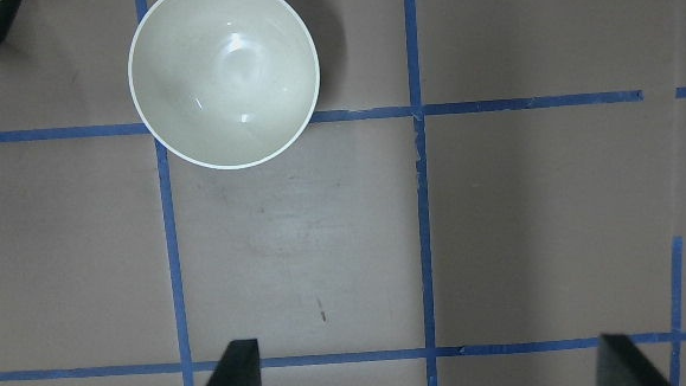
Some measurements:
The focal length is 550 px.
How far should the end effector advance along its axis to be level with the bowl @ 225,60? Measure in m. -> 0.347 m
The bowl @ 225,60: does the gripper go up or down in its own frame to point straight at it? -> up
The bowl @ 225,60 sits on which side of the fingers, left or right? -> left
